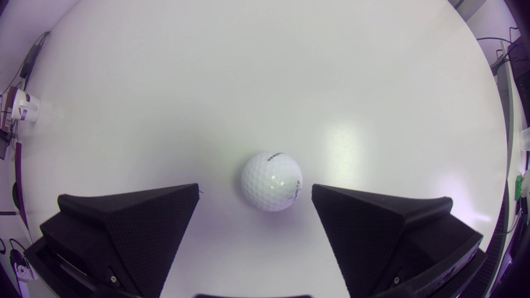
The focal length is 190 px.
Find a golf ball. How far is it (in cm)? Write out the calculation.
Position in the image: (272, 181)
Endpoints: (240, 181), (302, 181)
Apparent span = 302 - 240 = 62 px
True span ≈ 4.1 cm
Distance from the camera = focal length * true span / apparent span = 190 * 4.1 / 62 = 12.6 cm
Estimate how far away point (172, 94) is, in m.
0.174
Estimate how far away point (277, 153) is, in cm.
13.1
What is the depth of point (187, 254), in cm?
15.1
